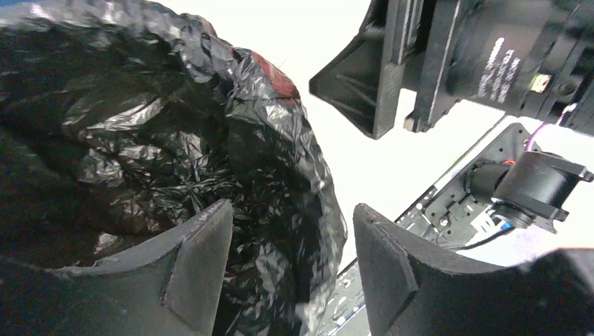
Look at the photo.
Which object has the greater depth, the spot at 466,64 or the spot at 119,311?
the spot at 466,64

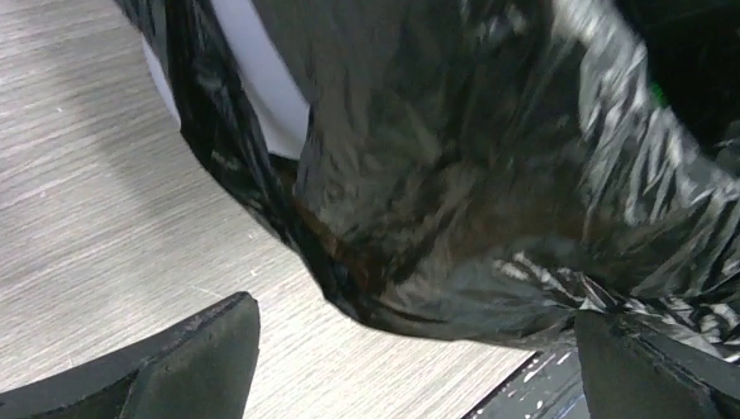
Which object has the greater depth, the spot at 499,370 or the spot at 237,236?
the spot at 499,370

